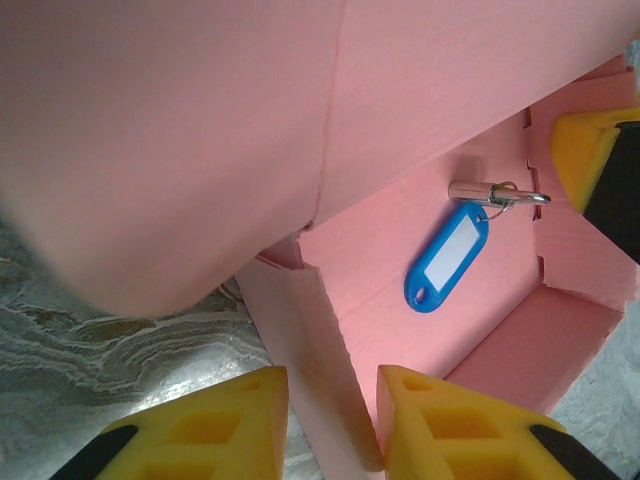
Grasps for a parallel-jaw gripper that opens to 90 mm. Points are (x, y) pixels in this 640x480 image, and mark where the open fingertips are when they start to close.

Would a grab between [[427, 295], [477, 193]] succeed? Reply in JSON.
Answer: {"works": false, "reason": "finger_hits_object"}

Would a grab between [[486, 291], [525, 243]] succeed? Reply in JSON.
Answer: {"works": false, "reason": "misses"}

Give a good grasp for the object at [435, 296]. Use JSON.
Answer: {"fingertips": [[408, 338], [493, 155]]}

